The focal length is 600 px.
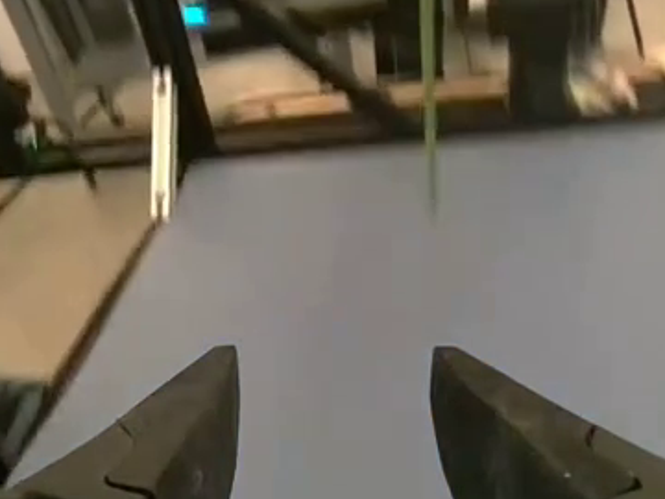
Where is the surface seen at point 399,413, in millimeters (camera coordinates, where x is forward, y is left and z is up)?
(348, -38, -95)

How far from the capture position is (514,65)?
60.2cm

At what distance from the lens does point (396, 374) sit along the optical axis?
0.374 m

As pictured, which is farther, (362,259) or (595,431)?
(362,259)

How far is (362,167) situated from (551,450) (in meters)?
0.541

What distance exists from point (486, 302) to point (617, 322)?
0.261ft

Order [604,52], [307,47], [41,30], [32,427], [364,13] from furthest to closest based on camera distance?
1. [41,30]
2. [364,13]
3. [604,52]
4. [307,47]
5. [32,427]

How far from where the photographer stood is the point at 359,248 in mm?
489

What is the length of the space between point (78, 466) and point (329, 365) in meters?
0.332

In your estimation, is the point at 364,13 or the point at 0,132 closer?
the point at 0,132

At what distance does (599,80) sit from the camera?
1.989 feet

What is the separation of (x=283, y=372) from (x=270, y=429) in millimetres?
46

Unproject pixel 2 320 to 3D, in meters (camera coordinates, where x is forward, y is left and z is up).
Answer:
(1.815, 1.057, -0.227)

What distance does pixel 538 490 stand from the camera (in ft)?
0.230

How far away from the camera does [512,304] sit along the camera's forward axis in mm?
413

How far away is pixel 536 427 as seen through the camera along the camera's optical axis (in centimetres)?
7.5

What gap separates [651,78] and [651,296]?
316mm

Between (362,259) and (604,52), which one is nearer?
(362,259)

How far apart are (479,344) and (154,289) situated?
26.1 cm

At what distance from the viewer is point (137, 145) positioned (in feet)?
2.241

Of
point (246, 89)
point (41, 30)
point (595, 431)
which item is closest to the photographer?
point (595, 431)

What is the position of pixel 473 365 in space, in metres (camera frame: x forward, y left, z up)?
(0.097, -0.022, -0.019)

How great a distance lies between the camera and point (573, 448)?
69 millimetres
